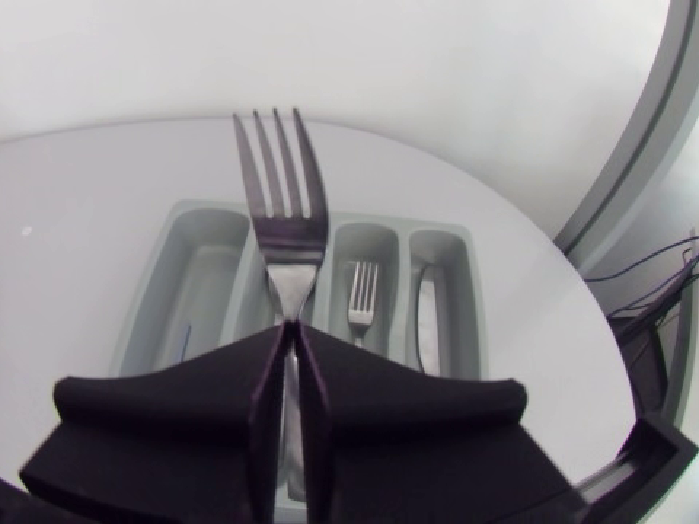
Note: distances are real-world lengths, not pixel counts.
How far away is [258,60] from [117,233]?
319 millimetres

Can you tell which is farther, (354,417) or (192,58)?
(192,58)

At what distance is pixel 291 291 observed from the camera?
0.10 metres

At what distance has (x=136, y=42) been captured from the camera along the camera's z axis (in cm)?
35.4

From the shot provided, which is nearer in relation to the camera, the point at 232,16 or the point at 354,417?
the point at 354,417

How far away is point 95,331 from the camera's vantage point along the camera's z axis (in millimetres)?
255

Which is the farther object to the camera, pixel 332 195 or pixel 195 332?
pixel 332 195

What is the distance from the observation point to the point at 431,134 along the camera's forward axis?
522 mm

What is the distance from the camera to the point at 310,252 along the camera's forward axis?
0.355ft

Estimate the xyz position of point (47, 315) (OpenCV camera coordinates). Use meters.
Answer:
(-0.330, 0.067, 0.251)

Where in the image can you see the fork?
[273, 189]

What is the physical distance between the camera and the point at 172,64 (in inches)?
15.73

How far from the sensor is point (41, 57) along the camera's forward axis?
1.039ft

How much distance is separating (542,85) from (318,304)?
1.620 ft

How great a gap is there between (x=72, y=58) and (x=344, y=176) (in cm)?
53.6

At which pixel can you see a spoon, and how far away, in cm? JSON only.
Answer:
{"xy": [427, 315], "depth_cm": 30.7}

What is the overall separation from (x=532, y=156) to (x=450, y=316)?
427mm

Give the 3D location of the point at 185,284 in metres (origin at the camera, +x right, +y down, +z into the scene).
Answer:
(-0.159, 0.024, 0.296)

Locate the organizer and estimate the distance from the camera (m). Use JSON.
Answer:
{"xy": [185, 277], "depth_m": 0.299}

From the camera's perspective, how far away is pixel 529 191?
1.993 ft
